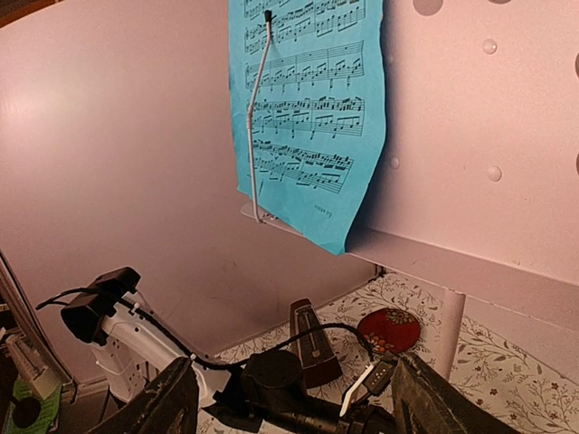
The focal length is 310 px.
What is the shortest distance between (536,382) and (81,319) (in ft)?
2.666

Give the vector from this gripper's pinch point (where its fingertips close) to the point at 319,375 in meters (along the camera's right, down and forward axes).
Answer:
(0.060, 0.291, 0.505)

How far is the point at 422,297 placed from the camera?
79.0 cm

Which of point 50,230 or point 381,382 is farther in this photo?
point 50,230

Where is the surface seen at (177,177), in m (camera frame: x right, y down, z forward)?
(-0.254, -0.085, 0.659)

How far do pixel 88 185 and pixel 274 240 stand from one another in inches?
18.96

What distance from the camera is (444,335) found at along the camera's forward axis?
0.249 metres

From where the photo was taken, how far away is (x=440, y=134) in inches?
6.23

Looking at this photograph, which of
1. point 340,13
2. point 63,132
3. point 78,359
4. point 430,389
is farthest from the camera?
point 78,359

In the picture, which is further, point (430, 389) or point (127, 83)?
point (127, 83)

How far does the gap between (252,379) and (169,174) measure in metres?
0.493

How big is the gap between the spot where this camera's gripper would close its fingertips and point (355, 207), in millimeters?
127

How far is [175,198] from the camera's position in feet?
2.193

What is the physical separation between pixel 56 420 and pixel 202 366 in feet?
2.093

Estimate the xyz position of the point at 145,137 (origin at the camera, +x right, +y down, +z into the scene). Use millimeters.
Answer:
(-316, -169, 605)

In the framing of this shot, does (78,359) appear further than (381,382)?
Yes

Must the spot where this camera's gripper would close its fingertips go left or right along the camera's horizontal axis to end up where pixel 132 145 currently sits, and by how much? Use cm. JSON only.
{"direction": "left", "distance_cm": 34.4}

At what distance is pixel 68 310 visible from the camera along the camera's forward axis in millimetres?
311

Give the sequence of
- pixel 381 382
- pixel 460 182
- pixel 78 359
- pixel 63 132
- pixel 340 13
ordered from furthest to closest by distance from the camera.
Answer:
pixel 78 359 → pixel 63 132 → pixel 381 382 → pixel 340 13 → pixel 460 182

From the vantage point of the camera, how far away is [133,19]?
1.680 ft

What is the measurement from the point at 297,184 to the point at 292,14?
153 mm

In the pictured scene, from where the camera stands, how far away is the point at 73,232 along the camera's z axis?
582 millimetres

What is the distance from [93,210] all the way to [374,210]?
2.053ft

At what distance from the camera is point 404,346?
638 mm

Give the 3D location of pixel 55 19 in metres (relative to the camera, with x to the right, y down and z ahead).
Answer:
(-0.505, -0.420, 0.431)

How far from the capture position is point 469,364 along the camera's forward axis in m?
0.544

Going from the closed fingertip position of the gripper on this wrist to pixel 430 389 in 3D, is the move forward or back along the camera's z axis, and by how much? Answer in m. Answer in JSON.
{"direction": "back", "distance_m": 0.026}
